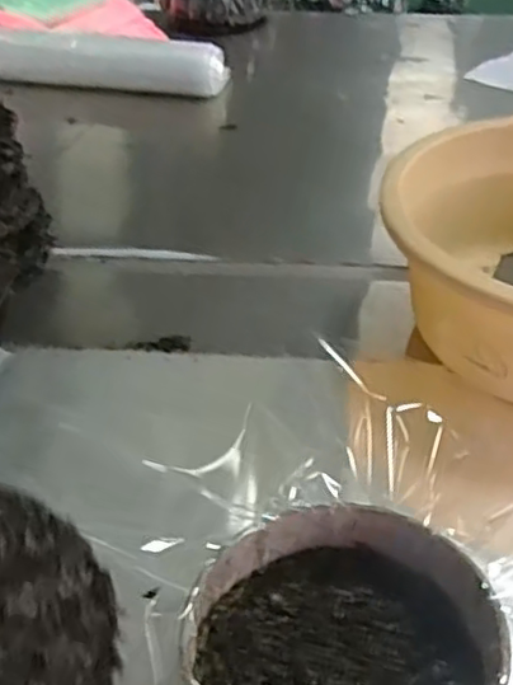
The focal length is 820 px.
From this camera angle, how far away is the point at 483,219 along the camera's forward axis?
2.843 ft

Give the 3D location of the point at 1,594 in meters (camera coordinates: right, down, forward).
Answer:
(-0.142, 0.141, 0.448)

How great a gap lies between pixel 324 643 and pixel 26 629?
0.19 meters

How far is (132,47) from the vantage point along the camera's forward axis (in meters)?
1.28

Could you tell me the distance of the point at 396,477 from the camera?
54.3cm

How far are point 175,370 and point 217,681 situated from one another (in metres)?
0.34

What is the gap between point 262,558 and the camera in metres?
0.54

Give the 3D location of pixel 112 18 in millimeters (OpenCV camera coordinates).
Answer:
(-230, -514, 1453)

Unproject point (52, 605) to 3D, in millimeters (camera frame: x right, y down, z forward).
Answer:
(-118, 152, 460)

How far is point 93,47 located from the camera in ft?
4.22

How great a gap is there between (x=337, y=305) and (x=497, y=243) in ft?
0.64

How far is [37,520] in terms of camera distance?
1.523 feet

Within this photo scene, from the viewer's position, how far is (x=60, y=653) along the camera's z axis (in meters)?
0.46

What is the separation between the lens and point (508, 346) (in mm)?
711

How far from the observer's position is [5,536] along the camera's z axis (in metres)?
0.45
